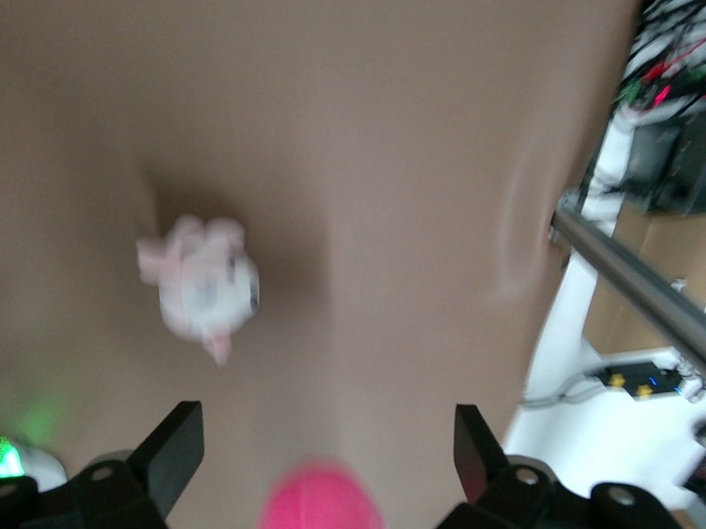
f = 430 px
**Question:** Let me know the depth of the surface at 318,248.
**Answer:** 24.4 inches.

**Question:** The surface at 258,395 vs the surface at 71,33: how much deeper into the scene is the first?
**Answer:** 13.2 inches.

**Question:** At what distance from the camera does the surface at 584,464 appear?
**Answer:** 41.7 inches.

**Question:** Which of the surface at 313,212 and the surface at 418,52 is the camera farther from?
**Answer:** The surface at 313,212.

